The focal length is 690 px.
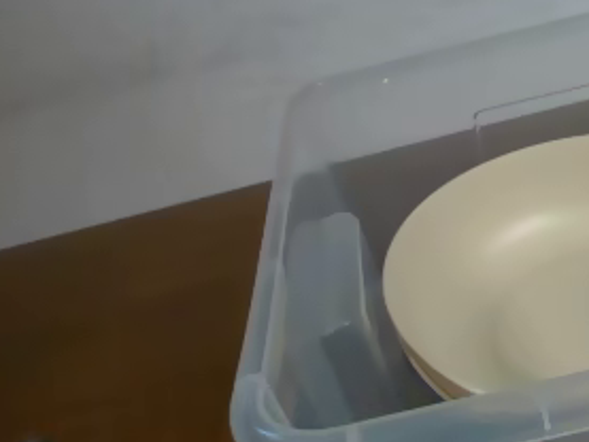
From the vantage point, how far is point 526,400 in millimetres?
142

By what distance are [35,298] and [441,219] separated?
37.1 cm

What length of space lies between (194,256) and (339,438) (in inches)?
16.41

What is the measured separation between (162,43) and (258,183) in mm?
144

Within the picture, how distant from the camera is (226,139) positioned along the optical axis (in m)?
0.631

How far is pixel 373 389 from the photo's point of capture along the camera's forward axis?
0.858 ft

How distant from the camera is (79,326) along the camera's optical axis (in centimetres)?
51.7

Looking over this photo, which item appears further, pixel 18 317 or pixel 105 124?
pixel 105 124

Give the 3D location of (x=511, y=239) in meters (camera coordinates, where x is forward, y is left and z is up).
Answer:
(0.346, -0.112, -0.009)

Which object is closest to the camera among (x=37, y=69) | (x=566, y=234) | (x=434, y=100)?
(x=566, y=234)

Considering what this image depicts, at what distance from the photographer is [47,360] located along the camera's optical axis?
49.0cm

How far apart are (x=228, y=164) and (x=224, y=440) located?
0.324 metres

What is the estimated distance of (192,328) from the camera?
466 mm

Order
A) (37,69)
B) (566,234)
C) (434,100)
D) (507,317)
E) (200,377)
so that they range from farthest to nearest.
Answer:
(37,69), (200,377), (434,100), (566,234), (507,317)

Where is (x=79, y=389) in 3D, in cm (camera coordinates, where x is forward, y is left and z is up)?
(44.7, 12.9, -10.4)

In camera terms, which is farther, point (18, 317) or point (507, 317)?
point (18, 317)

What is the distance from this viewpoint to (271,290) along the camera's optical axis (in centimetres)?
21.4

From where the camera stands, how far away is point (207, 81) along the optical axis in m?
0.609

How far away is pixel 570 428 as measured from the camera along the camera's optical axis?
139 mm

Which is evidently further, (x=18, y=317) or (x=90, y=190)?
(x=90, y=190)

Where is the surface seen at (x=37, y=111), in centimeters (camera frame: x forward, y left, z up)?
(63.1, 21.6, 9.3)

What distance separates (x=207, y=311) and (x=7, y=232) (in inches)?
11.72
